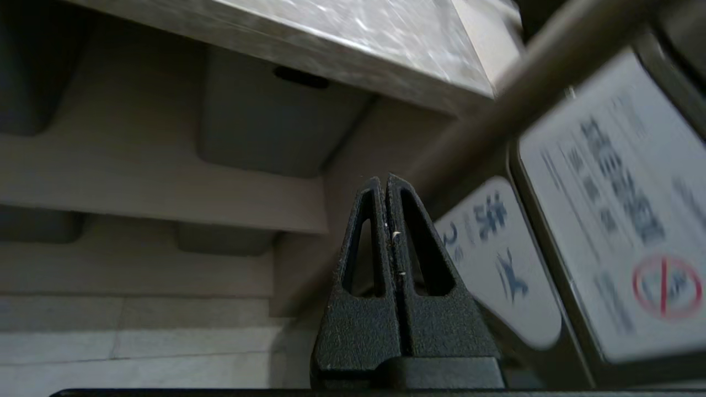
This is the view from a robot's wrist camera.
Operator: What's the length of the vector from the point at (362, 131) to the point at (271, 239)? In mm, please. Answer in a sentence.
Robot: Measured point to point, the point at (362, 131) and the point at (271, 239) are 448 mm apart.
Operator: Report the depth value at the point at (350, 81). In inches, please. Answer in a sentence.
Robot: The depth of the point at (350, 81) is 12.7 in.
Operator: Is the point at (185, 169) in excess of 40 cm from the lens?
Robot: yes
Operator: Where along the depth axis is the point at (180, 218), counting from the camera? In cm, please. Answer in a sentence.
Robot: Measured from the camera, the point at (180, 218) is 59.0 cm away.
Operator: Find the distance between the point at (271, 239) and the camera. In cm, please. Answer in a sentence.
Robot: The estimated depth of the point at (271, 239) from the camera is 92.7 cm.
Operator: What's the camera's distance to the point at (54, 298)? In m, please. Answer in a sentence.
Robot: From the lens, the point at (54, 298) is about 0.808 m away.
